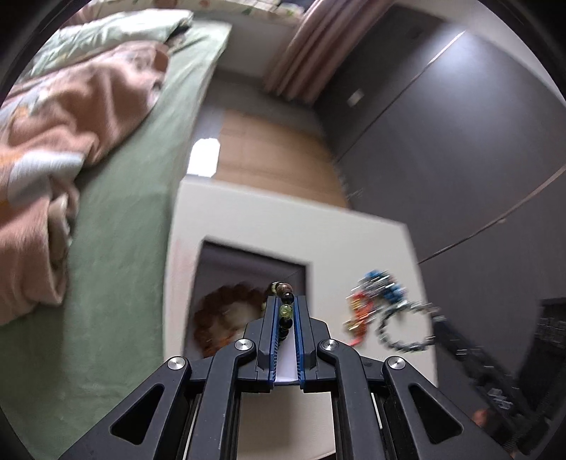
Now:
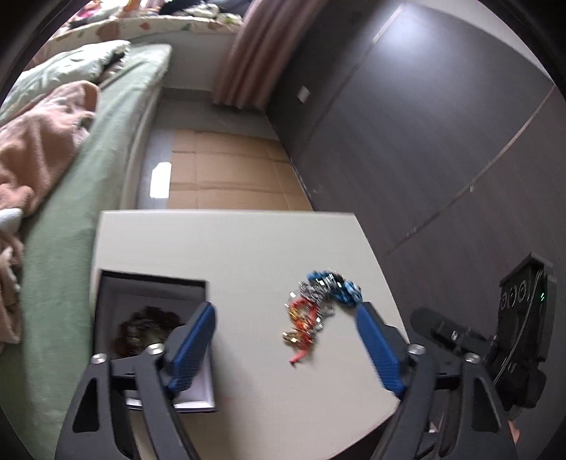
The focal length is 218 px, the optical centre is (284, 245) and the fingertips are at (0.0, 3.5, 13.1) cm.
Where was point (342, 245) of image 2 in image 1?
[394, 251]
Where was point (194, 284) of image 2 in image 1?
[283, 265]
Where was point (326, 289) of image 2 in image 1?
[380, 288]
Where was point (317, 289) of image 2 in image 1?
[373, 287]
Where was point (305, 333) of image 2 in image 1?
[362, 323]
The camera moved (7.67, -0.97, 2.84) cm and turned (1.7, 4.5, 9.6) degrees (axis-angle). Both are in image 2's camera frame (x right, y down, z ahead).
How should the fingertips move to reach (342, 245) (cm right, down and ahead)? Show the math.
Match in image 1: (394, 251)
Lens distortion: too large to triangulate
Depth ≈ 36.6 cm
Right of the camera ≈ 10.0 cm
Down from the camera ≈ -0.2 cm
From the fingertips = (right, down, depth) - fingertips = (10.0, -0.2, 36.6) - (0.0, 3.5, 13.1) = (10.0, -3.7, 23.5) cm
Between the fingers? no
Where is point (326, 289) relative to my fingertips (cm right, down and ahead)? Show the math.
Match in image 1: (380, 288)
Lens distortion: too large to triangulate
Depth ≈ 29.2 cm
Right of the camera ≈ 5.8 cm
Down from the camera ≈ 6.0 cm
From the fingertips = (right, down, depth) - fingertips = (5.8, 6.0, 29.2) - (0.0, 3.5, 13.1) = (5.8, 2.5, 16.1) cm
Between the fingers? no
